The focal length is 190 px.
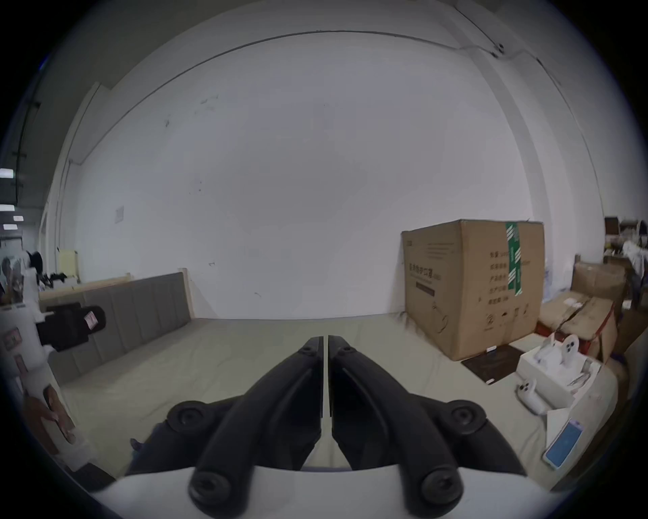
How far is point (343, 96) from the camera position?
105.8 cm

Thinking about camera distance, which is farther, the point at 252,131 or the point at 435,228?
the point at 252,131

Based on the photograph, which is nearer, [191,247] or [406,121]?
[406,121]

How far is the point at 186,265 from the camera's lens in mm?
1204

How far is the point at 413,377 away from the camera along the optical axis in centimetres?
49.7

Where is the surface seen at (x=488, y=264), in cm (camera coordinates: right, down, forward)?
(55.6, 1.4, 49.3)

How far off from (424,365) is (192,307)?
59.28 inches

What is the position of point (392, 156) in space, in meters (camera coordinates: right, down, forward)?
(0.443, -0.663, 1.073)

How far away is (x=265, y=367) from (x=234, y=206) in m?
0.995

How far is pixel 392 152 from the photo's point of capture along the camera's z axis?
1.070m

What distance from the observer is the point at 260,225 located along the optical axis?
3.789 feet

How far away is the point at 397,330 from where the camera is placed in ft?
2.860

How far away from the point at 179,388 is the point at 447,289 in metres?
1.025

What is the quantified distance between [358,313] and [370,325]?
0.577 ft

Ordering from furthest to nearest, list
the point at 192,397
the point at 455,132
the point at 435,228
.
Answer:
the point at 455,132 > the point at 435,228 > the point at 192,397

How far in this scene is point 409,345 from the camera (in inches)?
27.65

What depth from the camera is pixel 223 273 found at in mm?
1189

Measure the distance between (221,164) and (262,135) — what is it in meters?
0.356

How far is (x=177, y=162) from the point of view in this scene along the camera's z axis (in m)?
1.163

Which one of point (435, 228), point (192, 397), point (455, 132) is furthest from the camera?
point (455, 132)

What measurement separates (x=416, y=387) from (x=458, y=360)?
22.6 centimetres

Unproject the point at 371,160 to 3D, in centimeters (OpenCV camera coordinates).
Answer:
(30.0, -62.6, 108.6)
